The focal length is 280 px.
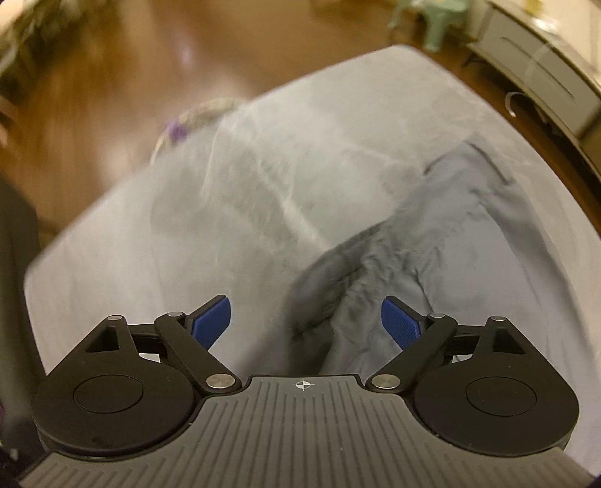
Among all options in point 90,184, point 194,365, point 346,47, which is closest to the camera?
point 194,365

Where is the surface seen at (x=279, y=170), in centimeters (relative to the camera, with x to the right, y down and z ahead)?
(-3.0, -7.5, 29.0)

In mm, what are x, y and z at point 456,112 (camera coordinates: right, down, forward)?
(211, -182, 327)

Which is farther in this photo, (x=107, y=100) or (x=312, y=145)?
(x=107, y=100)

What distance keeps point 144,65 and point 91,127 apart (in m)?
0.500

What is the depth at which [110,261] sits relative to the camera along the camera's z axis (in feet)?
0.845

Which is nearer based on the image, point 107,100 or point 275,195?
point 275,195

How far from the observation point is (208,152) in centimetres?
30.3

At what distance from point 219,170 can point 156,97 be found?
115.9cm

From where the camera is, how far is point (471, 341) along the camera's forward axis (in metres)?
0.072

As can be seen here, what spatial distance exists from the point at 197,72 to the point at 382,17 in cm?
115.9

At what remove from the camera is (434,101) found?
33.2cm

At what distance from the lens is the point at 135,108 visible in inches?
41.19

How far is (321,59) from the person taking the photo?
1.098 metres

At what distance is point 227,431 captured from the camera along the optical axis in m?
0.045

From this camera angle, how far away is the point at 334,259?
24.7cm

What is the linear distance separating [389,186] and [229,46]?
1410 mm

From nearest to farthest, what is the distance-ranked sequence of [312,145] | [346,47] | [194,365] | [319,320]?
[194,365] < [319,320] < [312,145] < [346,47]

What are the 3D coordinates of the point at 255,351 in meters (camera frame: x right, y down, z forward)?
(-0.045, 0.096, 0.226)

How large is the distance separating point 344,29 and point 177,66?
923 mm

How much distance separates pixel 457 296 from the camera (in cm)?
21.4

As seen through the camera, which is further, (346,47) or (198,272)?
(346,47)

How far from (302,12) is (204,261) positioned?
1.775 meters
